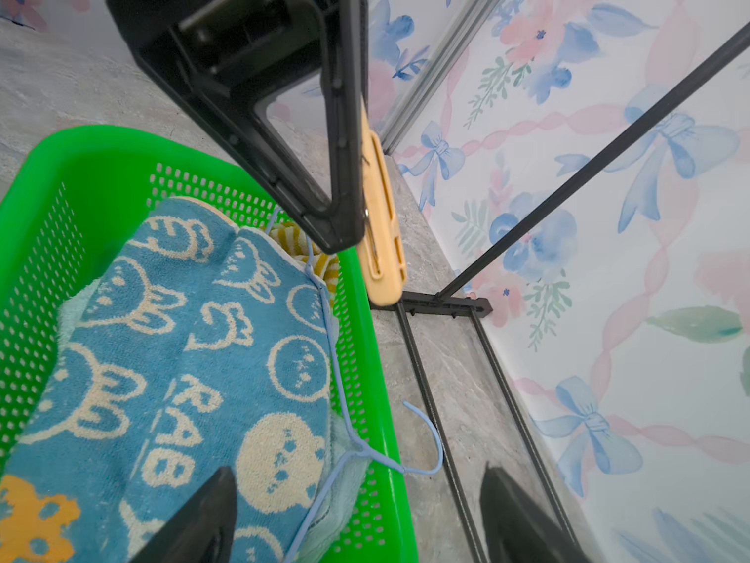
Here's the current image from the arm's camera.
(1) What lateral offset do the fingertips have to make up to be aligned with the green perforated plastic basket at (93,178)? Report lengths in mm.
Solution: 221 millimeters to the left, roughly.
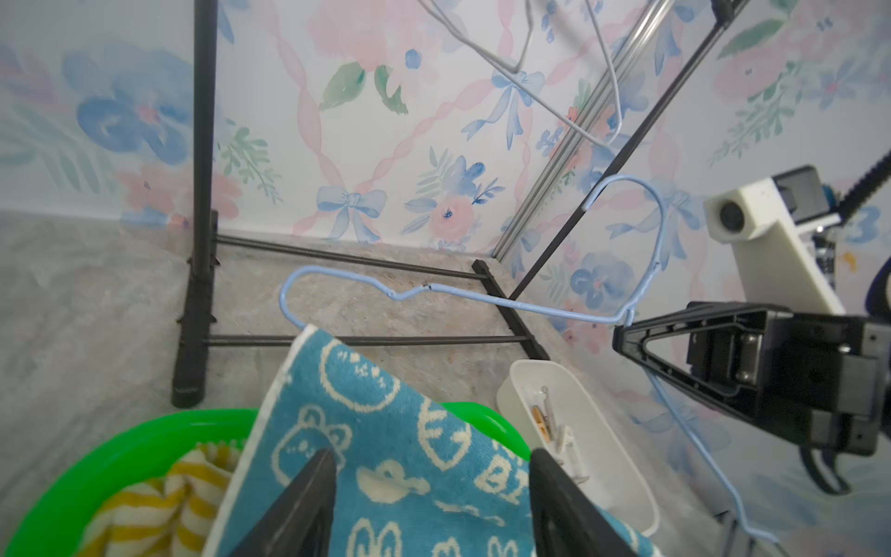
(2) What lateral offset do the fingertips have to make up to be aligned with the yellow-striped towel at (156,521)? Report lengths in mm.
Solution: 172 millimeters to the left, roughly.
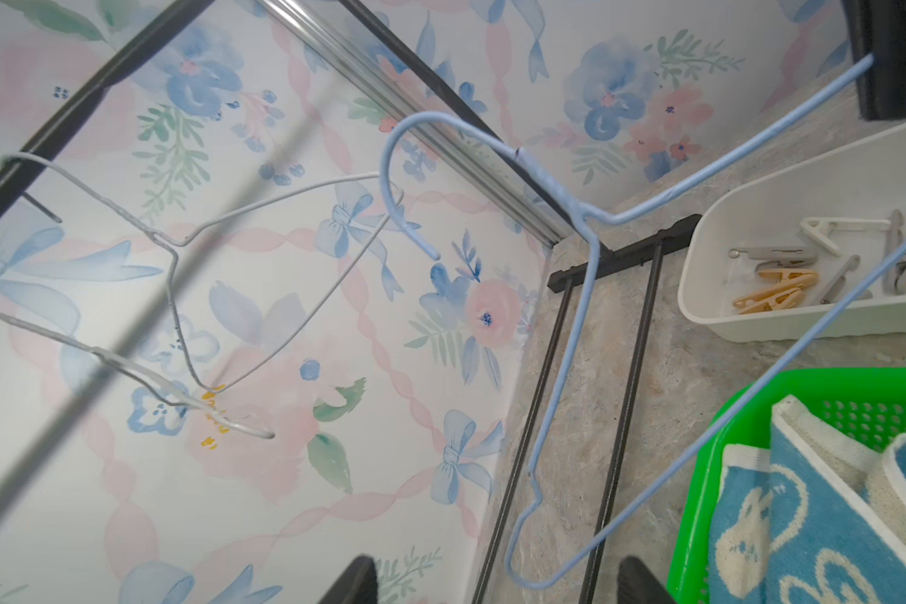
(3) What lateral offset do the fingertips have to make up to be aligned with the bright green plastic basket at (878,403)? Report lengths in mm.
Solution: 232 millimeters to the right, roughly.
